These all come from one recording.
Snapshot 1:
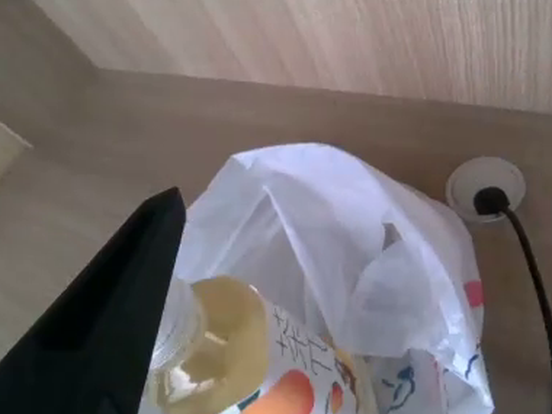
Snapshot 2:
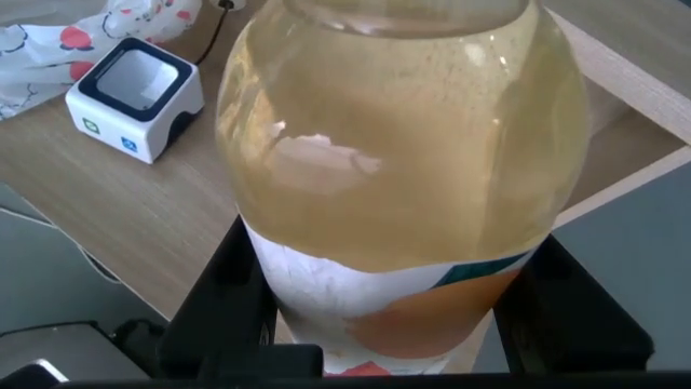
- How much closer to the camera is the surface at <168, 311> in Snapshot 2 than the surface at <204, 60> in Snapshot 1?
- 17.6 centimetres
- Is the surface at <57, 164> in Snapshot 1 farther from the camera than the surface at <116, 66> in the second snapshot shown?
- yes
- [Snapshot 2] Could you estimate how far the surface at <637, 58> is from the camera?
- 20.1 centimetres
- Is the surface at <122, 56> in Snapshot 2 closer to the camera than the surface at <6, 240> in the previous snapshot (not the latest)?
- yes
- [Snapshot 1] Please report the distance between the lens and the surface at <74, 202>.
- 54.8 centimetres
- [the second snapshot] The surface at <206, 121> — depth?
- 45.4 centimetres
